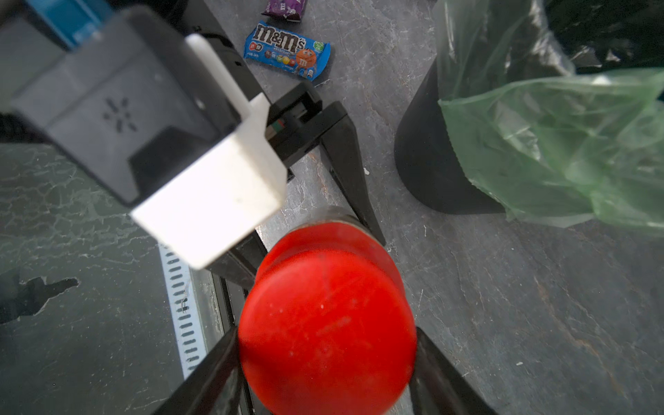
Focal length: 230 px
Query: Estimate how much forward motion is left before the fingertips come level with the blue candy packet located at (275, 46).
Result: 351 millimeters
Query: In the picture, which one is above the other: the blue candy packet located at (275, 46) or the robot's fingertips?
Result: the blue candy packet located at (275, 46)
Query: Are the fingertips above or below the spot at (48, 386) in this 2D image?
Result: above
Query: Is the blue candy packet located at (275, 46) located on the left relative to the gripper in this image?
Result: yes
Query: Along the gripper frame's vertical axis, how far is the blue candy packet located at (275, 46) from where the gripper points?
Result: 133 millimeters up
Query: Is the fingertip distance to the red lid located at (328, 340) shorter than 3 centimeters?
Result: yes
